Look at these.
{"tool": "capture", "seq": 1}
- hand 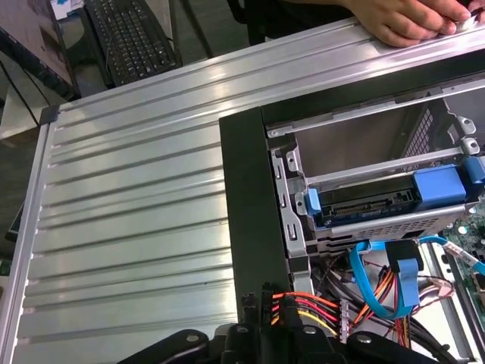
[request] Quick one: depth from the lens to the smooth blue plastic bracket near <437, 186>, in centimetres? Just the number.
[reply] 19.8
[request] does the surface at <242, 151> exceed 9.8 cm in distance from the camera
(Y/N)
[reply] Y.
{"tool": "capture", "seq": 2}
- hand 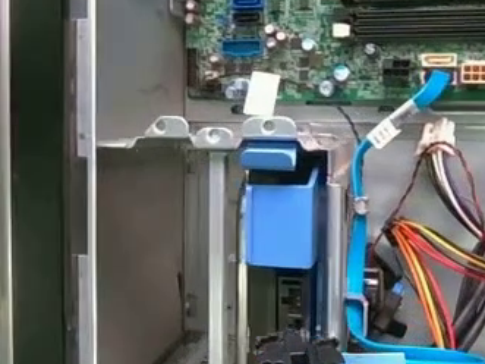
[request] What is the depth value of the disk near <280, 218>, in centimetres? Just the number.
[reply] 18.6
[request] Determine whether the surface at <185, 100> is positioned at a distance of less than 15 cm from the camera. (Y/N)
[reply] N.
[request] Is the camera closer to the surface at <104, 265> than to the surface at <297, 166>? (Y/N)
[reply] N.
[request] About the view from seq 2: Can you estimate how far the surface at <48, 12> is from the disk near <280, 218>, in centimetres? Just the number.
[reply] 9.8
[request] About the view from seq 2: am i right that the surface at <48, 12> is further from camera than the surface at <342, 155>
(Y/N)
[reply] N.
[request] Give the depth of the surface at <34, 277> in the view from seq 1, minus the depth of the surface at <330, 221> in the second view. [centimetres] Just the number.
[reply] 25.7
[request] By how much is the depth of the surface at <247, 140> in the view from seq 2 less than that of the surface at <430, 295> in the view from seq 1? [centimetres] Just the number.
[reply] 10.8
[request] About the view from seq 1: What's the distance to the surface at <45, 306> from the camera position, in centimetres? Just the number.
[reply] 42.8
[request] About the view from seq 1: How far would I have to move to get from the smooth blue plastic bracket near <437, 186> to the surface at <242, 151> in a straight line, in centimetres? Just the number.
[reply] 13.7
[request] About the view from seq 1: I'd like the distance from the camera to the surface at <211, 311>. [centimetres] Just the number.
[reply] 36.3
